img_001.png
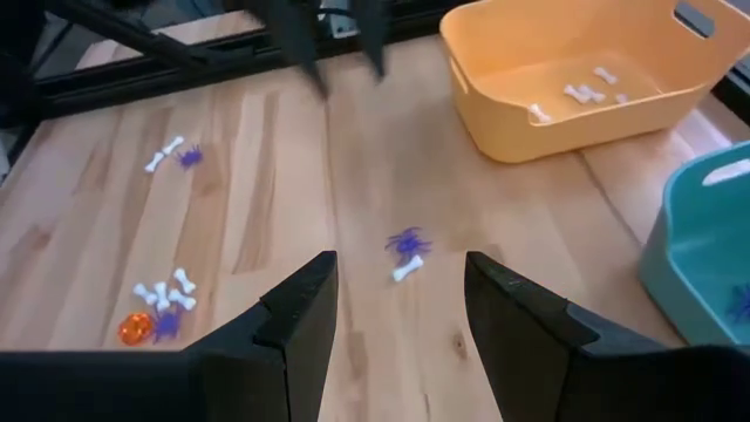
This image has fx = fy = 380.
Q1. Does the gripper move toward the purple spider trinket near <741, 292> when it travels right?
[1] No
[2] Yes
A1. [2]

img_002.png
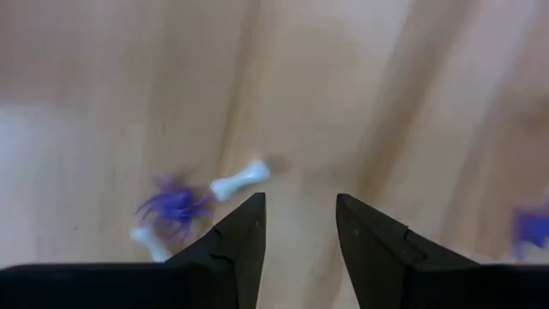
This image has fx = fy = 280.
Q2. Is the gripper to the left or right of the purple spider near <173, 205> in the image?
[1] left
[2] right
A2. [2]

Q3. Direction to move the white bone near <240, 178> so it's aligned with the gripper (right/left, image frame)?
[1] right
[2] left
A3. [1]

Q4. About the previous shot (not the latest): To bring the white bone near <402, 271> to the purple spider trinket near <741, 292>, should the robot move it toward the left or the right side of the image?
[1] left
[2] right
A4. [2]

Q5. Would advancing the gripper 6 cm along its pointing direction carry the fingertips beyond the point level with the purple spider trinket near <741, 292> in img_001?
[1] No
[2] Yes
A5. [1]

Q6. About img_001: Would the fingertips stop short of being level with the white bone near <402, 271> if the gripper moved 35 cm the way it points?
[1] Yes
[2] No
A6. [2]

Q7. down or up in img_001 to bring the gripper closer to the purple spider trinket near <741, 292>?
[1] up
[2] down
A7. [2]

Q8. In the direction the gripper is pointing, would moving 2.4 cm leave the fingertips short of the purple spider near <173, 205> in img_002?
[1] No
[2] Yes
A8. [1]

